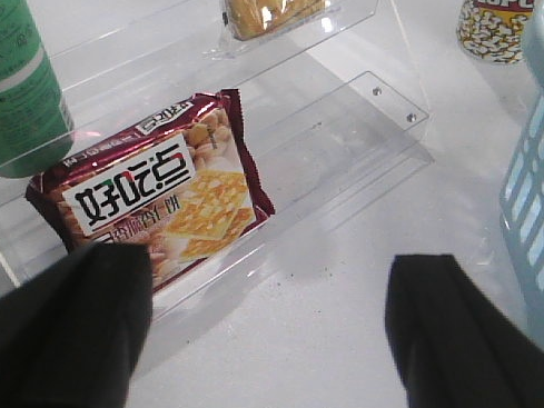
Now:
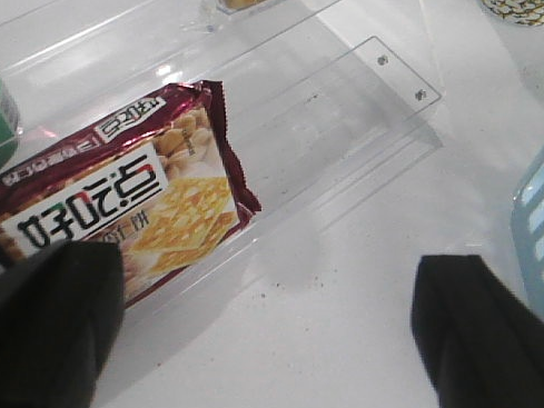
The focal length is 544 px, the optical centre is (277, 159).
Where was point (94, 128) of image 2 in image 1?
[135, 126]
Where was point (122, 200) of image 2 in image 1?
[158, 183]
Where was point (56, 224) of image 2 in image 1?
[105, 197]
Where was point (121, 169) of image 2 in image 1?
[158, 155]
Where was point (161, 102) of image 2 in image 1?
[190, 105]
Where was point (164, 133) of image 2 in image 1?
[192, 127]
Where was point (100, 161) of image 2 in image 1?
[141, 147]
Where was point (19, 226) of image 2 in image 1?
[76, 196]
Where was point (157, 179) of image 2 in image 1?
[186, 167]
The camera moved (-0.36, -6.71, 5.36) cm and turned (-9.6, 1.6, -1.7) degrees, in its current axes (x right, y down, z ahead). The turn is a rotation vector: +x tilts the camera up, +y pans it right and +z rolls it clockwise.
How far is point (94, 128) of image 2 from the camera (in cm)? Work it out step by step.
In image 1: (135, 126)
Lens distortion: small
Without the rotation = (135, 126) rotated by (9.6, -1.6, 1.7) degrees = (117, 27)
Parallax in y = 27 - 128 = -101 px
Pixels from centre = 27 - 159 = -132 px
Depth = (focal length * move down - pixels from centre * move ahead) / parallax = (544 * (-6.71) - (-132) * 5.36) / (-101) = (-3650.24 - (-707.52)) / (-101) = -2942.72 / (-101) = 29.1 cm
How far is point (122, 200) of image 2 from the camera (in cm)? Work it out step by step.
In image 1: (158, 183)
Lens distortion: small
Without the rotation = (158, 183) rotated by (9.6, -1.6, 1.7) degrees = (142, 88)
Parallax in y = 88 - 200 = -112 px
Pixels from centre = 88 - 159 = -71 px
Depth = (focal length * move down - pixels from centre * move ahead) / parallax = (544 * (-6.71) - (-71) * 5.36) / (-112) = (-3650.24 - (-380.56)) / (-112) = -3269.68 / (-112) = 29.2 cm
